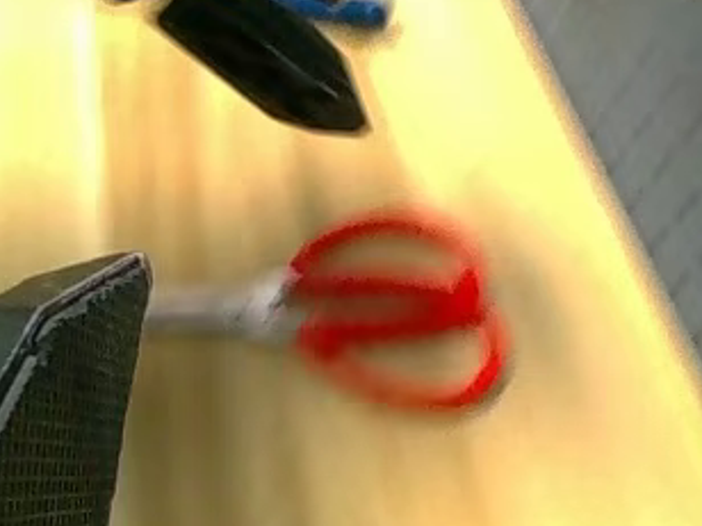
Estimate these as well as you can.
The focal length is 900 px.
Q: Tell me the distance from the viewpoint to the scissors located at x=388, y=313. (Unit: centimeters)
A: 35 cm
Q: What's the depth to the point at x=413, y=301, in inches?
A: 14 in
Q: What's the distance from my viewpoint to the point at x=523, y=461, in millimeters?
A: 330 mm
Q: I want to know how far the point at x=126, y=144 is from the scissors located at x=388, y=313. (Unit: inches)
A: 5 in
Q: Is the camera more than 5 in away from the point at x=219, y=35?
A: yes
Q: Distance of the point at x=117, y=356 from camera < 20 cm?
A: yes
